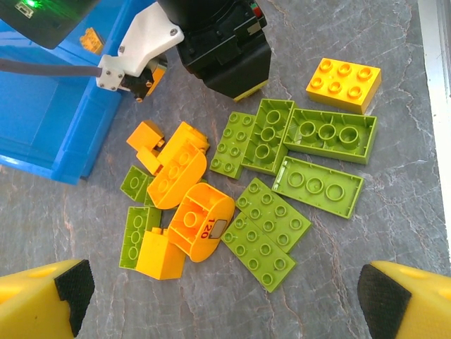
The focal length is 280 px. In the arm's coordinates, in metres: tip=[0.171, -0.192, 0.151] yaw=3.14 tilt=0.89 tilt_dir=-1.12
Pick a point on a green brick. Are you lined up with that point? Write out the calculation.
Green brick: at (331, 190)
Spot straight below the gripper: (318, 267)
Gap right in the image ~ 0.018 m
Gap up in the image ~ 0.056 m
Image right, in the arm's axes = (cos(yaw), sin(yaw)) = (cos(3.14), sin(3.14)) = (-1.000, 0.002)
Image up, in the arm's axes = (-sin(yaw), cos(yaw)) = (-0.002, -1.000)
Move = gap right * image right + gap up * image up = 0.018 * (-1.000, 0.002) + 0.056 * (-0.002, -1.000) = (-0.018, -0.056) m
New position = tip + move = (0.171, -0.192) + (-0.018, -0.056) = (0.153, -0.248) m
Length of the move = sqrt((-0.018)**2 + (-0.056)**2) = 0.059 m
Lined up (within 0.02 m)? 0.059 >= 0.02, so no
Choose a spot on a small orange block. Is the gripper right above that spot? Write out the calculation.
Small orange block: at (162, 259)
Spot straight below the gripper: (318, 267)
Gap right in the image ~ -0.130 m
Gap up in the image ~ 0.008 m
Image right, in the arm's axes = (cos(yaw), sin(yaw)) = (cos(3.14), sin(3.14)) = (-1.000, 0.002)
Image up, in the arm's axes = (-sin(yaw), cos(yaw)) = (-0.002, -1.000)
Move = gap right * image right + gap up * image up = -0.130 * (-1.000, 0.002) + 0.008 * (-0.002, -1.000) = (0.130, -0.008) m
New position = tip + move = (0.171, -0.192) + (0.130, -0.008) = (0.301, -0.200) m
Length of the move = sqrt(0.130**2 + (-0.008)**2) = 0.130 m
Lined up (within 0.02 m)? 0.130 >= 0.02, so no
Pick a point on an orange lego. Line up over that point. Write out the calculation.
Orange lego: at (343, 85)
Spot straight below the gripper: (318, 267)
Gap right in the image ~ 0.040 m
Gap up in the image ~ 0.136 m
Image right, in the arm's axes = (cos(yaw), sin(yaw)) = (cos(3.14), sin(3.14)) = (-1.000, 0.002)
Image up, in the arm's axes = (-sin(yaw), cos(yaw)) = (-0.002, -1.000)
Move = gap right * image right + gap up * image up = 0.040 * (-1.000, 0.002) + 0.136 * (-0.002, -1.000) = (-0.040, -0.136) m
New position = tip + move = (0.171, -0.192) + (-0.040, -0.136) = (0.131, -0.328) m
Length of the move = sqrt((-0.040)**2 + (-0.136)**2) = 0.142 m
Lined up before moving (within 0.02 m)? 0.142 >= 0.02, so no
